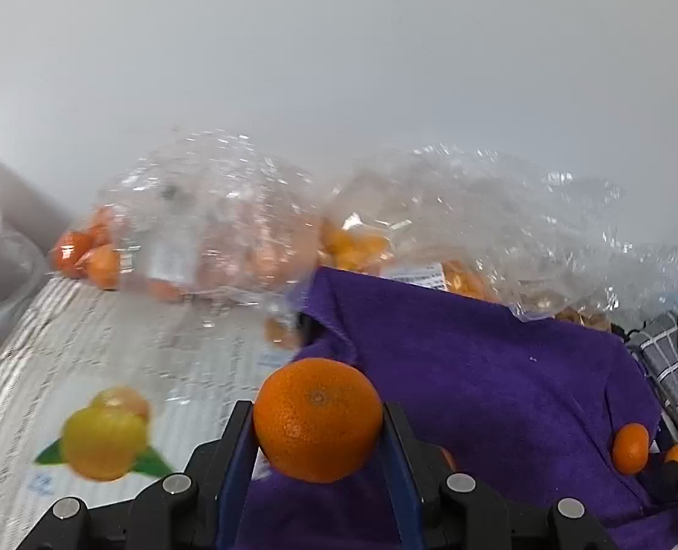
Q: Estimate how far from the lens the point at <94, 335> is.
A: 22.6 centimeters
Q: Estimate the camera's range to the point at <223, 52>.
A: 29.5 centimeters
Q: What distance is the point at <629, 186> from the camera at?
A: 36.3 centimeters
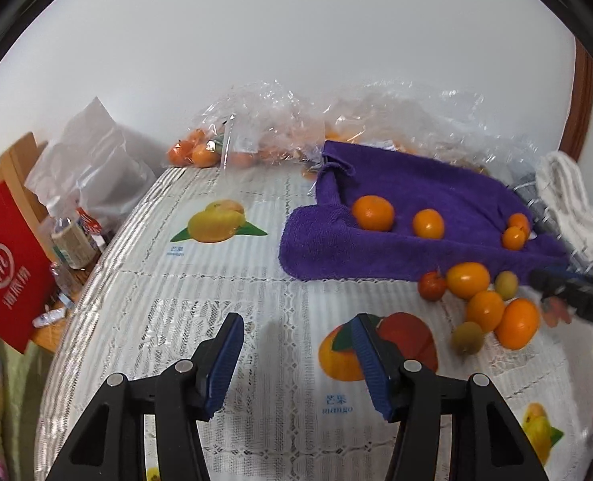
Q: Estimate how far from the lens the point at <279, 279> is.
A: 17.9 centimeters
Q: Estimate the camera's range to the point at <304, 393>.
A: 11.6 centimeters
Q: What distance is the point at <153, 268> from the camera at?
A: 17.9 centimeters
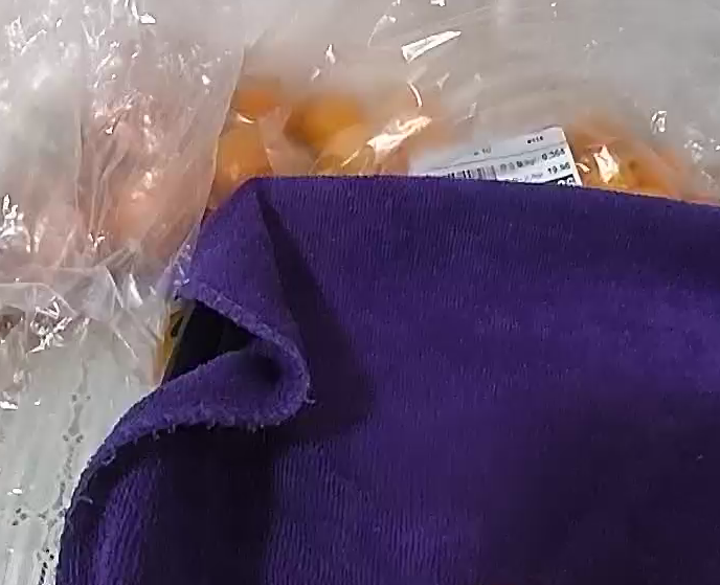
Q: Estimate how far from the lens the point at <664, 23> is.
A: 22.9 centimeters
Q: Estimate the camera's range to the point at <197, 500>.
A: 12.7 centimeters
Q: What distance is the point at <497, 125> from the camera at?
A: 22.1 centimeters
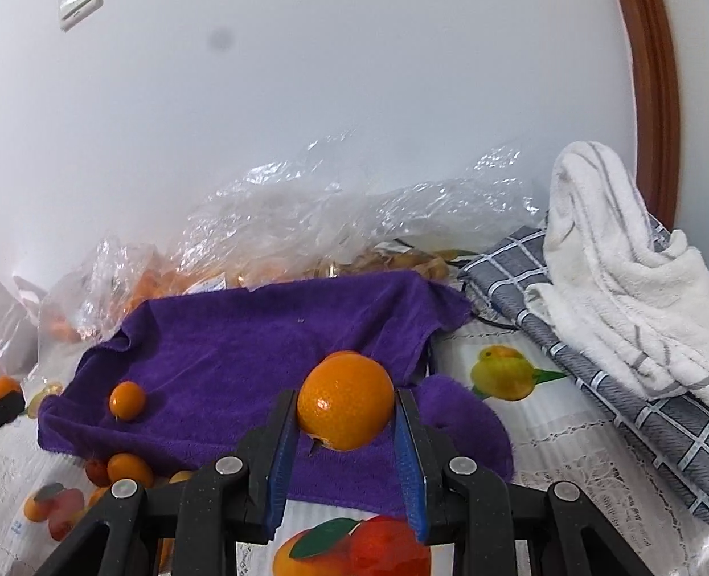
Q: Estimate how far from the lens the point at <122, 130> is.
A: 38.8 centimeters
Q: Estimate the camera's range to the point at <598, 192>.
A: 22.7 centimeters
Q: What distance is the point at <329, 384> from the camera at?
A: 10.3 centimeters
